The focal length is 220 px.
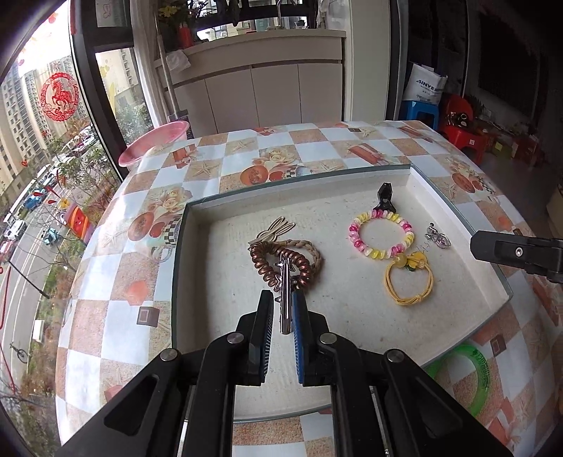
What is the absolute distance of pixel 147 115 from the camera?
42.54 inches

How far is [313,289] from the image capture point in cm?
18.0

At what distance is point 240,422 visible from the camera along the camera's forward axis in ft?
0.299

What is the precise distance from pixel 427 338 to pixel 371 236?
115 millimetres

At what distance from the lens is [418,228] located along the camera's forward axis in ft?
0.693

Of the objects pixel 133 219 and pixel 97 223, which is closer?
pixel 133 219

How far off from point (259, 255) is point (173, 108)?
1365 millimetres

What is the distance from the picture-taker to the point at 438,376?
0.117m

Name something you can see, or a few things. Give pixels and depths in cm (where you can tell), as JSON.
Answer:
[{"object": "silver hair clip", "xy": [286, 299], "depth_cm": 15.4}, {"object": "brown spiral hair tie", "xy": [303, 272]}, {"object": "white tray", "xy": [190, 266], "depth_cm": 19.1}]

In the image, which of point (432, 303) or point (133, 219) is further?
point (133, 219)

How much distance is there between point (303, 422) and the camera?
0.114 meters

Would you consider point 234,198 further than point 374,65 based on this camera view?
No

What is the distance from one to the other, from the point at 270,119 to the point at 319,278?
1.404 meters

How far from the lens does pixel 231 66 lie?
959 millimetres

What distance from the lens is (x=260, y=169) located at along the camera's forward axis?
1.021 feet

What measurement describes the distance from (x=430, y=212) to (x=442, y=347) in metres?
0.166

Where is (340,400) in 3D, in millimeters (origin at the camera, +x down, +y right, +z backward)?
(47, 16, -49)

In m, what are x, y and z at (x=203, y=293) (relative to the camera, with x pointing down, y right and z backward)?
(0.048, -0.074, -0.185)
